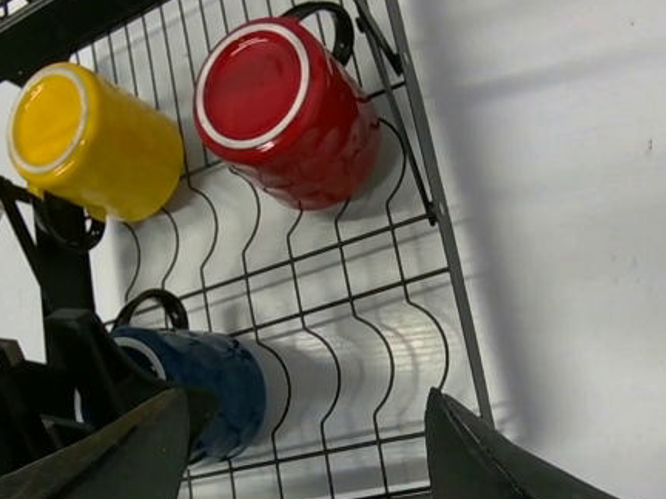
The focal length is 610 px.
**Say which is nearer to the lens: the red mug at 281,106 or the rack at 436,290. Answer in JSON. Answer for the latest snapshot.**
{"answer": "red mug"}

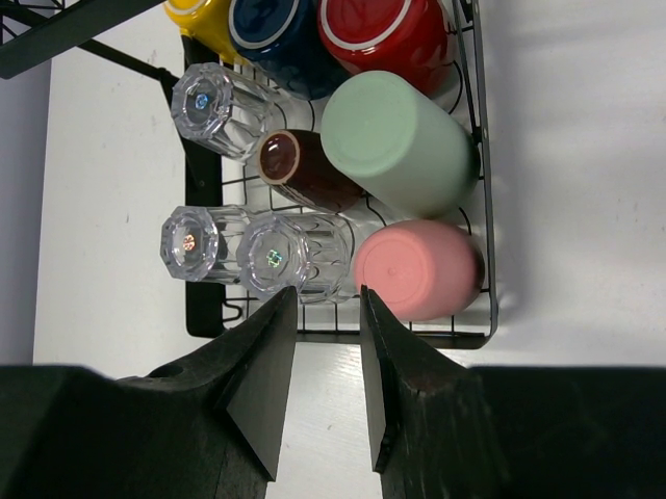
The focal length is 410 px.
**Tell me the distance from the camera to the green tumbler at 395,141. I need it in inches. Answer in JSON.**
{"answer_in": 8.6}

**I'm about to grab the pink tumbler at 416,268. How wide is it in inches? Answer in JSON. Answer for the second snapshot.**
{"answer_in": 2.4}

